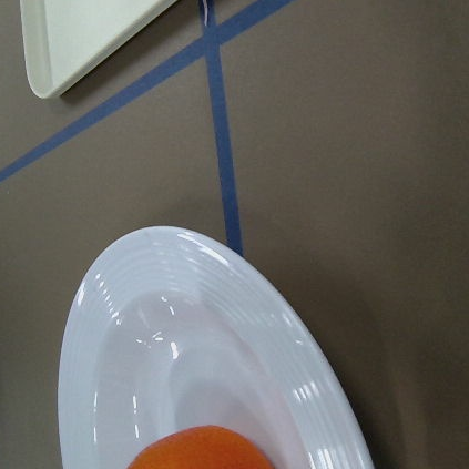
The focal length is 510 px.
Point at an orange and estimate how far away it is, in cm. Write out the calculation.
Position in the image: (207, 459)
Opposite edges: (133, 460), (267, 460)
Apparent size = 267 - 133 = 134 px
Real size: about 5.6 cm
Depth = focal length * real size / apparent size = 510 * 5.6 / 134 = 21.3 cm
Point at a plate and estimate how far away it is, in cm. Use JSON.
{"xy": [181, 337], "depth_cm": 25.2}
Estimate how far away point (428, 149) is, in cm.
17.1
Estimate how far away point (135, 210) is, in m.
0.31
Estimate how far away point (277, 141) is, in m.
0.22
